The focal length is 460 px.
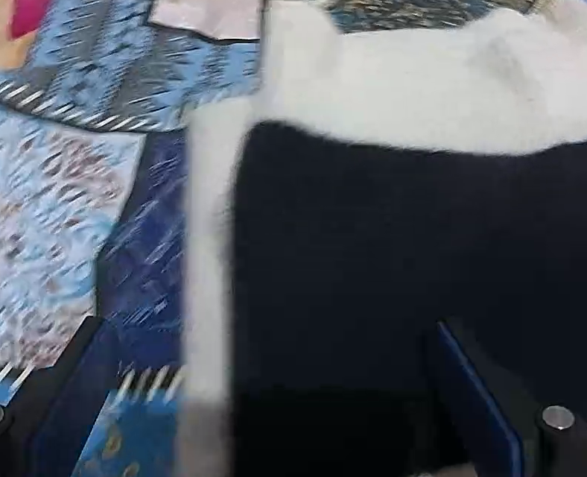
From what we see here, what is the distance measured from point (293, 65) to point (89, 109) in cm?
15.1

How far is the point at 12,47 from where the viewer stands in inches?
11.07

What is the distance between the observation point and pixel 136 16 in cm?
30.6

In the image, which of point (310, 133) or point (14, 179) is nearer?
point (310, 133)

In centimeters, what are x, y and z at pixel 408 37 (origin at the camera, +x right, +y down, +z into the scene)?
(5.6, -9.5, 20.0)

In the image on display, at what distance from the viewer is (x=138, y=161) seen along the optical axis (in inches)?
8.96

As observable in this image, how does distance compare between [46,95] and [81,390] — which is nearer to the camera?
[81,390]

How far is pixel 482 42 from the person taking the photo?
0.657ft

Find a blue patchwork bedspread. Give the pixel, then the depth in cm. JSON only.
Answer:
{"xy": [63, 197], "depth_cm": 20.5}

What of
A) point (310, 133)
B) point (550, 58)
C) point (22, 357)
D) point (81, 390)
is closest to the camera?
point (81, 390)

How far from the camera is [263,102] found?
0.478 feet

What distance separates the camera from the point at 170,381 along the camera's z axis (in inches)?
6.32

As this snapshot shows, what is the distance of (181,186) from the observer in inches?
7.97

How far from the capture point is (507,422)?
0.072 m

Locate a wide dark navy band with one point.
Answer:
(534, 244)

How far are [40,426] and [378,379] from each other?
0.261ft

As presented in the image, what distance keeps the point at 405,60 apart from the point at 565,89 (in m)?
0.079

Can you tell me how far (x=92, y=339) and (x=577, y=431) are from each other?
0.332 feet

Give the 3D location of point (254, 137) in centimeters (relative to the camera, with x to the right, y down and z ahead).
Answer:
(-1.2, -3.2, 14.1)
